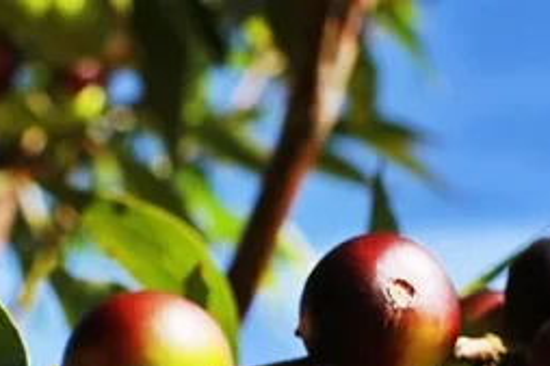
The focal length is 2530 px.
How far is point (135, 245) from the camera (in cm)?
41.4
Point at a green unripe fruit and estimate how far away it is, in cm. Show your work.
Location: (143, 343)
Edges: (63, 351), (224, 334)
Apparent size = sqrt((224 - 63)**2 + (351 - 334)**2) = 162 px
Real size ~ 2.3 cm
Depth = focal length * real size / apparent size = 2530 * 2.3 / 162 = 35.9 cm
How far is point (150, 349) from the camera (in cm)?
35.5
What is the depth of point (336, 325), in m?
0.332
